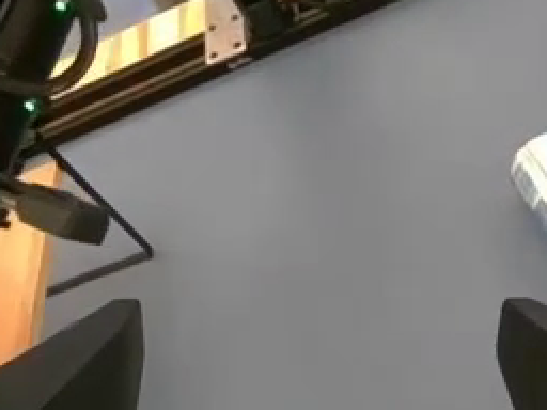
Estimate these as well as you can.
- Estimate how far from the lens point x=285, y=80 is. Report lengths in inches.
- That's 30.1 inches.
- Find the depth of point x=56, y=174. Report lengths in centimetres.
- I'd say 57.4 centimetres.
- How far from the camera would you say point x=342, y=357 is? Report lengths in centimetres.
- Somewhere near 52.3 centimetres.
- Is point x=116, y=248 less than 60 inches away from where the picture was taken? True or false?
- true
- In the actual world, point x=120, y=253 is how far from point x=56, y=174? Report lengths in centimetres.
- It's about 15.4 centimetres.
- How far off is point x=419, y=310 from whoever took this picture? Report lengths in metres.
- Close to 0.520 metres.
